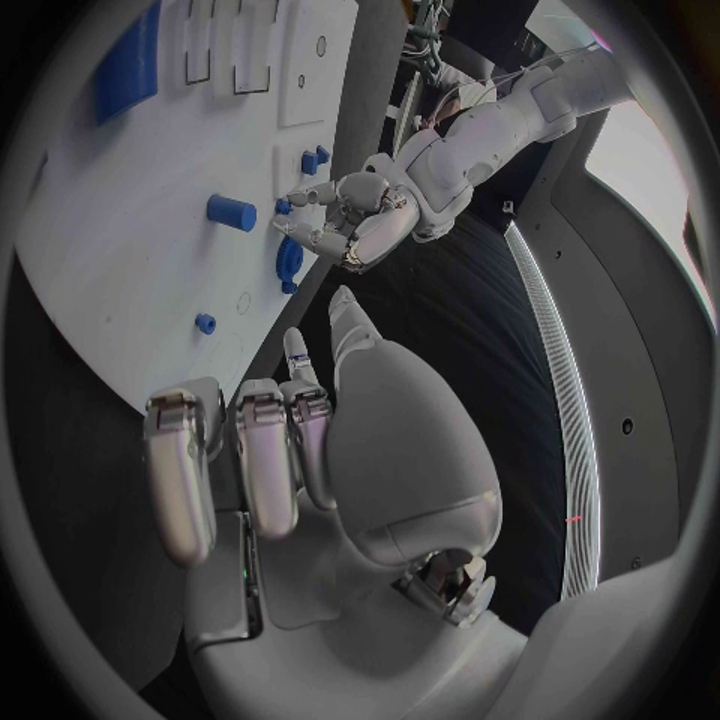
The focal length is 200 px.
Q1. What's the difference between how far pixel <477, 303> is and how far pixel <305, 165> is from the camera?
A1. 102.5 centimetres

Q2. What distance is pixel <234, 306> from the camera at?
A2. 19.3 centimetres

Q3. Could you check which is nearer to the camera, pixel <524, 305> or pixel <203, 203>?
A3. Pixel <203, 203>

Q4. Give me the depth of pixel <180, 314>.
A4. 11.8 centimetres

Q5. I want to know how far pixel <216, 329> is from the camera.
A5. 17.2 centimetres

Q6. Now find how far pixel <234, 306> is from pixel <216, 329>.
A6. 3.1 centimetres

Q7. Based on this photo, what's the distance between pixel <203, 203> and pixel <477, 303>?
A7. 149.6 centimetres

